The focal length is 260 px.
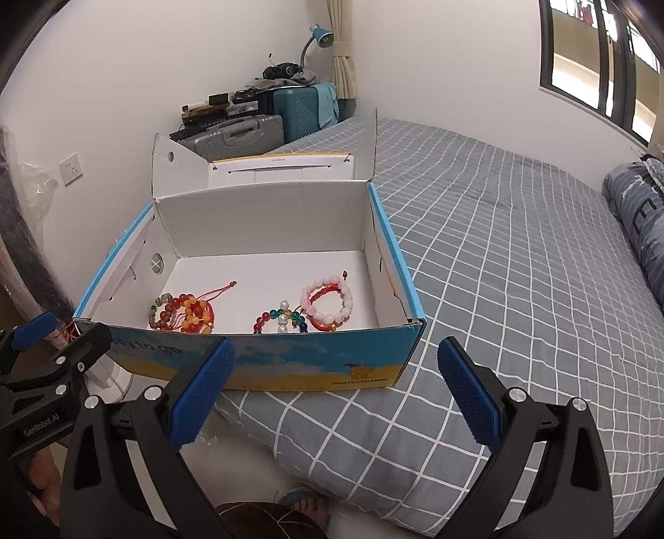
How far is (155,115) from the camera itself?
663 millimetres

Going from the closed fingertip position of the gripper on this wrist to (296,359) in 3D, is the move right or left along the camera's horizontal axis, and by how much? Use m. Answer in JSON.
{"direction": "left", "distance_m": 0.035}

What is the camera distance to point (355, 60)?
1.035 meters

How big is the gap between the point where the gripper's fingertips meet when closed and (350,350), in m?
0.058

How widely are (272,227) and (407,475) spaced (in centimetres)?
35.5

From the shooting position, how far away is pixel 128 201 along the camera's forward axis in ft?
2.393

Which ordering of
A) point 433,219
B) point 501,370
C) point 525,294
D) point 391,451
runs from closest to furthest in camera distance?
point 391,451 < point 501,370 < point 525,294 < point 433,219

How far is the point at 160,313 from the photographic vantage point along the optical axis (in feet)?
0.937

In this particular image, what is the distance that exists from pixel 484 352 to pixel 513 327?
0.069m

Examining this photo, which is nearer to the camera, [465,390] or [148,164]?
[465,390]

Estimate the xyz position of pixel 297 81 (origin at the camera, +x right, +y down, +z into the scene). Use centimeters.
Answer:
(-19.8, -89.4, 95.9)

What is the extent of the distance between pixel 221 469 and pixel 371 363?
29.06 inches

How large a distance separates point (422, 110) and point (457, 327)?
119.5cm

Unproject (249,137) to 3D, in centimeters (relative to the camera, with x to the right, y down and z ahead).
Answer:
(-34.4, -50.6, 84.2)

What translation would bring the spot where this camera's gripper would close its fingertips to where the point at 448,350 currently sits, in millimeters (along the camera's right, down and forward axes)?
(45, -3, -33)

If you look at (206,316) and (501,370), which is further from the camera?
(206,316)

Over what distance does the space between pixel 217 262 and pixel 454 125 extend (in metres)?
1.217

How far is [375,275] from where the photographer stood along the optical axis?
317 mm

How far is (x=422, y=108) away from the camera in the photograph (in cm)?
105.3

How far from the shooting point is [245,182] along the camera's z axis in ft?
1.733

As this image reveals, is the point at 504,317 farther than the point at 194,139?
No

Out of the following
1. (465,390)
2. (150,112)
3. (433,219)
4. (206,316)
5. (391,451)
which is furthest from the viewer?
(150,112)

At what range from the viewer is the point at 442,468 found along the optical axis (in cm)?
16.7

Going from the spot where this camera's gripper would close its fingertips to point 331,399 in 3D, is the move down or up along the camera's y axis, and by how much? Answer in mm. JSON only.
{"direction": "down", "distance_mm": 92}

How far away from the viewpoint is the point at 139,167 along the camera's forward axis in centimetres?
71.2

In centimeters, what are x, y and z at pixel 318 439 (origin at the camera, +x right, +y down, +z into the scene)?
(-1.9, 16.1, 20.4)

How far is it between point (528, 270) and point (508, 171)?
0.668m
